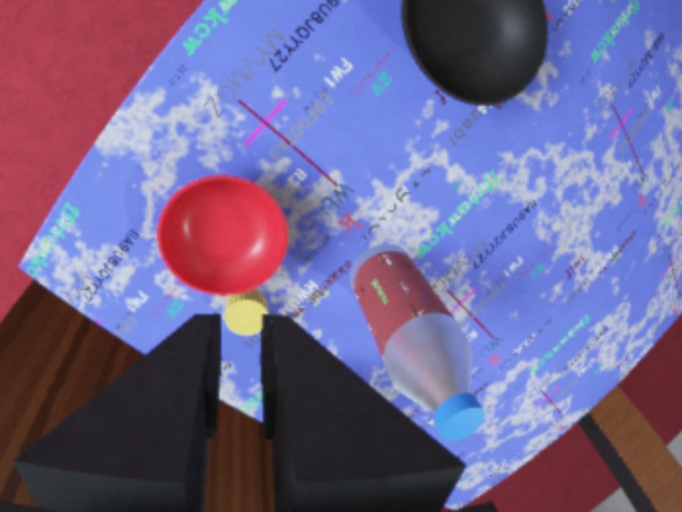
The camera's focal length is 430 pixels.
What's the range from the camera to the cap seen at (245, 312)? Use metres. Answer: roughly 0.374 m
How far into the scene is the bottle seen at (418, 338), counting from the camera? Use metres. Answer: roughly 0.281 m
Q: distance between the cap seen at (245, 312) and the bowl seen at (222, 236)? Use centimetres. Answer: roughly 7.2 cm
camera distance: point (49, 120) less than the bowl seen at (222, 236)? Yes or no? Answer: no
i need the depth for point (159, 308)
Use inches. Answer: roughly 15.0 in
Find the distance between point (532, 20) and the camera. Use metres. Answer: roughly 0.302 m
